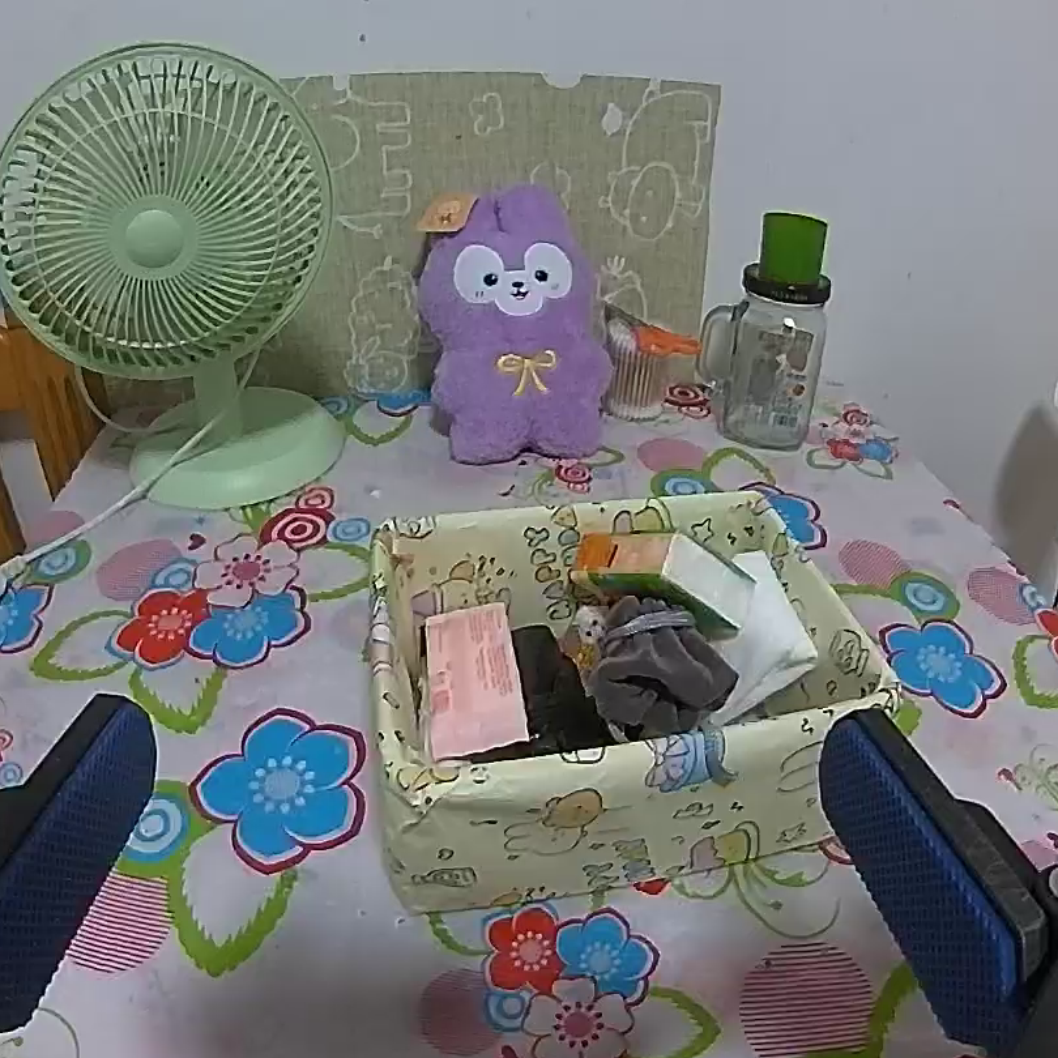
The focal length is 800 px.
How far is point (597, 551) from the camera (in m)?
0.367
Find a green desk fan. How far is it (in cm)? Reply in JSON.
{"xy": [157, 199], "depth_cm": 41.1}
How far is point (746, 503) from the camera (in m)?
0.393
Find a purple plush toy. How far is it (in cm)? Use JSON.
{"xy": [506, 288], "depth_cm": 60.0}
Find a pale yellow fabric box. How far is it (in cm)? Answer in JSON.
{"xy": [476, 836], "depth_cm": 25.6}
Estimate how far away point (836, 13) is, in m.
0.587
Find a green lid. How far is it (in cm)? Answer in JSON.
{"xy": [796, 240], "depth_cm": 56.3}
